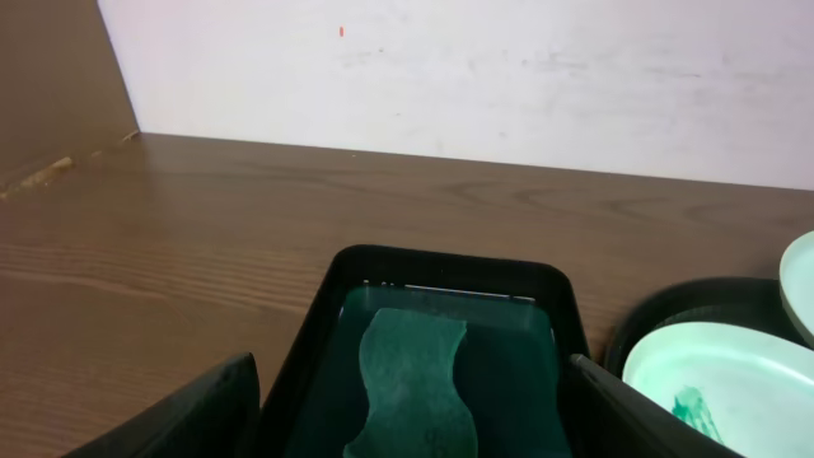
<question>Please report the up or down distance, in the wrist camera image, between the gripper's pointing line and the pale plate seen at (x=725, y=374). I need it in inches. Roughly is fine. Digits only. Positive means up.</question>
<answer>-6</answer>
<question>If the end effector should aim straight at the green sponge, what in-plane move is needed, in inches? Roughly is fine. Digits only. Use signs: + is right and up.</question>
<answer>[0, -5]</answer>
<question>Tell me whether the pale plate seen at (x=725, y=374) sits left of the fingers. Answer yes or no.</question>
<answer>no</answer>
